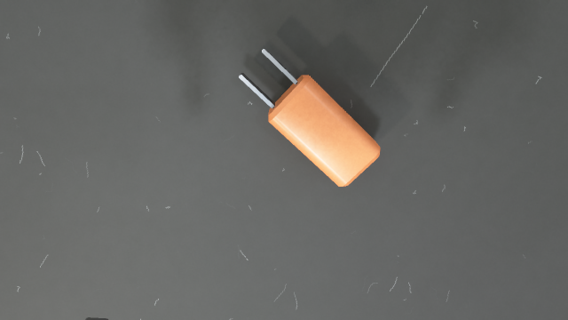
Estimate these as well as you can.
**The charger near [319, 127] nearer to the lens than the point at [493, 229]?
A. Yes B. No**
A

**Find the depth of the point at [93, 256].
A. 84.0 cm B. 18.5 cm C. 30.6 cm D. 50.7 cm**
B

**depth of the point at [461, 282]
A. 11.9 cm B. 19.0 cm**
B

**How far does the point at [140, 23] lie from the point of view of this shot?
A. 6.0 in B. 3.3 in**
A

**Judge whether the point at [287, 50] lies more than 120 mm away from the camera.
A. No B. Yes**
B

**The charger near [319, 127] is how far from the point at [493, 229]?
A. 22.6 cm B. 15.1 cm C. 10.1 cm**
C

